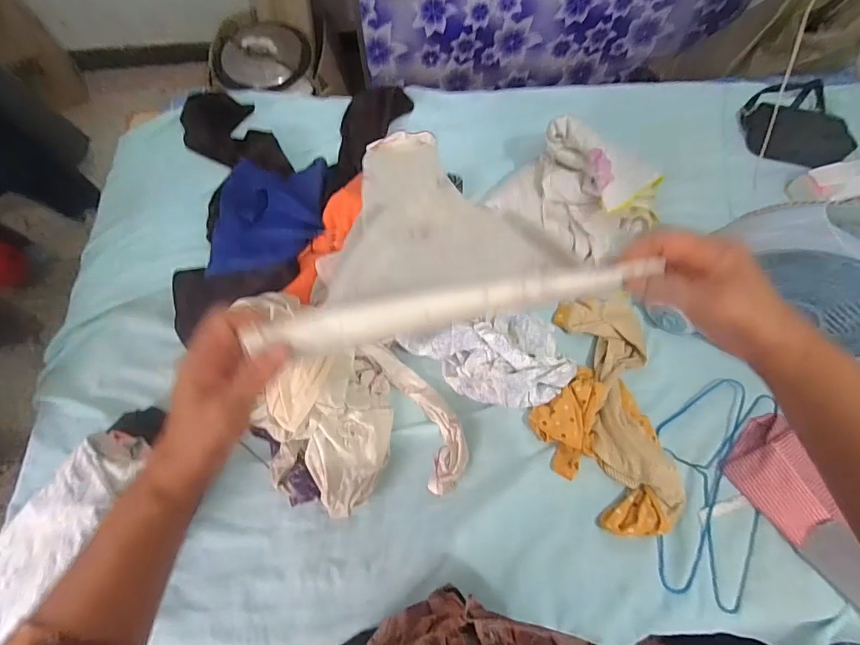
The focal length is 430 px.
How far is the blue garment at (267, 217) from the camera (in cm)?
92.6
